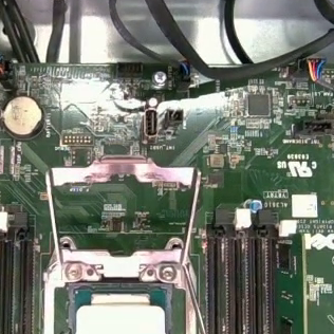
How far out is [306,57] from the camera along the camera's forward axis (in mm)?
229

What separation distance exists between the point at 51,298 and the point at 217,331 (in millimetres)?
84

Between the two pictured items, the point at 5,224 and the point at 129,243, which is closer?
the point at 5,224

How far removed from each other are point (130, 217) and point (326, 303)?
108mm

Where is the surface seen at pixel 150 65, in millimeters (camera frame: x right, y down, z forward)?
(-9, -54, 227)

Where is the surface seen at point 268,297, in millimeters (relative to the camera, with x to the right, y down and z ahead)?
(49, 65, 213)

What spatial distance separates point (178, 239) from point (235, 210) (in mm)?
32

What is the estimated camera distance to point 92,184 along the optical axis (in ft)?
0.694

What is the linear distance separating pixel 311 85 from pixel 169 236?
11.0 cm

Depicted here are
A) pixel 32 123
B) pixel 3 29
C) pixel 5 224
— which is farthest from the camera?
pixel 3 29

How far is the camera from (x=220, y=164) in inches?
8.71

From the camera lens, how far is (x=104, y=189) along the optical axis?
0.213m

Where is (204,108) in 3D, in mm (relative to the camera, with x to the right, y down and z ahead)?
(19, -30, 227)

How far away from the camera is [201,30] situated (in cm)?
24.7

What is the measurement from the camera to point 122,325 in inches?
7.73

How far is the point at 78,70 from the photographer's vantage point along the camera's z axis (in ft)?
0.726

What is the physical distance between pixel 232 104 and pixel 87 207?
93 millimetres

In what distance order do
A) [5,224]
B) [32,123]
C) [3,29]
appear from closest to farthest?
[5,224], [32,123], [3,29]

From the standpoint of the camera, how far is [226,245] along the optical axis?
215 millimetres

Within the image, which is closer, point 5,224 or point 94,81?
point 5,224

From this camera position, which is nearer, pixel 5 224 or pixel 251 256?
pixel 5 224

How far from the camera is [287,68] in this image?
0.237 metres

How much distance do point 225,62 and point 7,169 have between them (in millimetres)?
134
